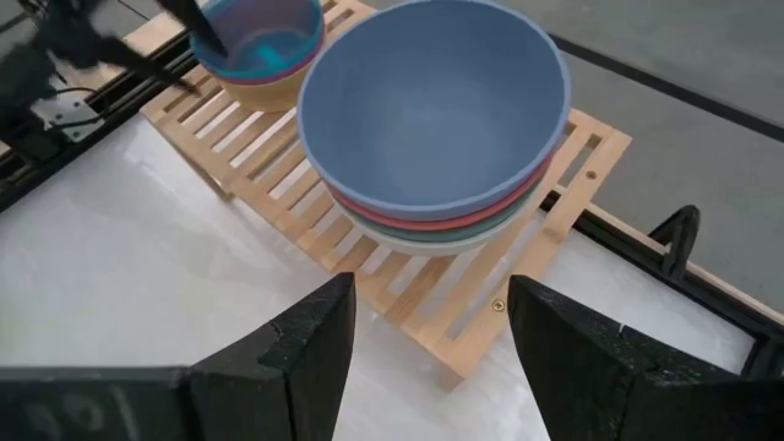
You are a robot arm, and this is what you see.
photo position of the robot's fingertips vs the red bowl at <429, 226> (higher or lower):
lower
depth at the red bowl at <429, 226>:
0.209 m
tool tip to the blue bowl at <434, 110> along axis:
0.193 m
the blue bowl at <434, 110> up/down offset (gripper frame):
up: 0.031 m
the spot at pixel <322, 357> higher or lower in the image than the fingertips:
lower
